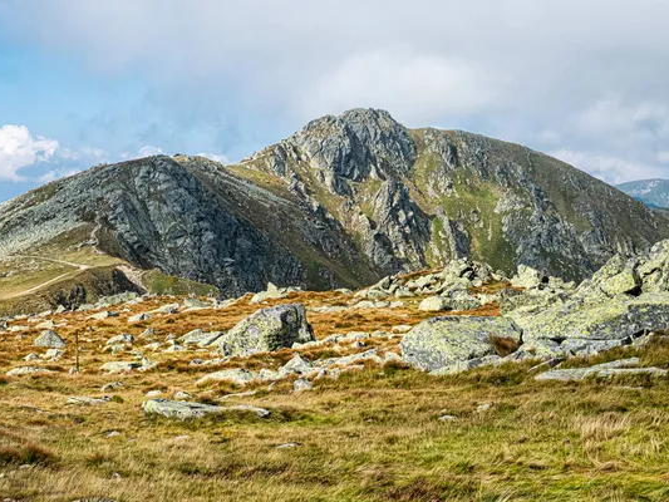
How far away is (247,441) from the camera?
1433 centimetres

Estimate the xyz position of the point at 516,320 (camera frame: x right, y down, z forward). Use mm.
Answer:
(10082, 3882, 27353)

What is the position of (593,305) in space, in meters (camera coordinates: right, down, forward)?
(12.43, 2.64, 23.81)

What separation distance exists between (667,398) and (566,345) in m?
8.24

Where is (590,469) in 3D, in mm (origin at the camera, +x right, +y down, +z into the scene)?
(4679, 4012, 9049)

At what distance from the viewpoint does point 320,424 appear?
654 inches

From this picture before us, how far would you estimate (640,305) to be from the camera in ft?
73.8

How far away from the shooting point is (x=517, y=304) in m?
45.7

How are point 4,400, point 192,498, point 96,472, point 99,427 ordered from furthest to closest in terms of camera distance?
1. point 4,400
2. point 99,427
3. point 96,472
4. point 192,498

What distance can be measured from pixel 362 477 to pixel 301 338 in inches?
1173

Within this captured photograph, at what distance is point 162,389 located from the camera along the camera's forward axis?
87.5 ft

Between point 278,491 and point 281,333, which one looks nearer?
point 278,491

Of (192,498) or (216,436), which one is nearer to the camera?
(192,498)

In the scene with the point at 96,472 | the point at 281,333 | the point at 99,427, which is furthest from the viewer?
the point at 281,333

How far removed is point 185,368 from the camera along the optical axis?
3362cm

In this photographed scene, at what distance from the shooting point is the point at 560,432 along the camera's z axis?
11910 mm

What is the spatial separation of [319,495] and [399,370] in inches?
639

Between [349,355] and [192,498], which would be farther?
[349,355]

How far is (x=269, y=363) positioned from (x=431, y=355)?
13.0 metres

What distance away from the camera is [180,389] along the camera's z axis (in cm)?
2585

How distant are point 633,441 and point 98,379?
29985mm

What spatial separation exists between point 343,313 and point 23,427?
45204 millimetres

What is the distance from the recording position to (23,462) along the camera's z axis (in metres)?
11.7
